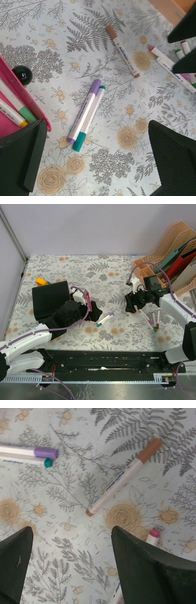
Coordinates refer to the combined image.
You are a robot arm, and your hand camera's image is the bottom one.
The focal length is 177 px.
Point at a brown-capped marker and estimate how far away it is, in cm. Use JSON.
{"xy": [124, 478], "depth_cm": 21.4}
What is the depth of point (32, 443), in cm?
24.7
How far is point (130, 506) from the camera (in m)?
0.228
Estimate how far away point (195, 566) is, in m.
0.063
